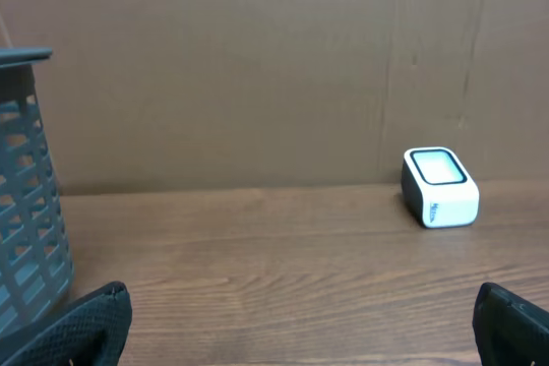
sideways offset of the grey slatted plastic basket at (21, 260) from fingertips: Left: 243 mm.
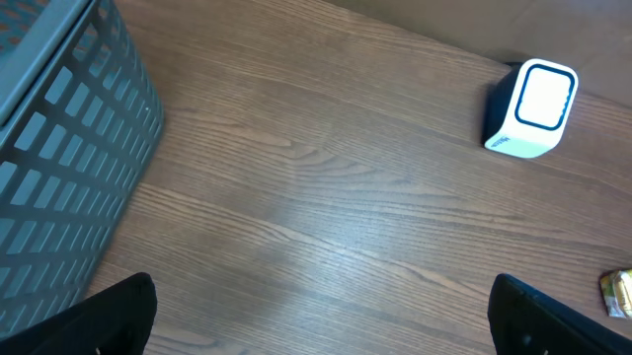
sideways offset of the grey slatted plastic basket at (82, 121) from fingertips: Left: 189 mm.
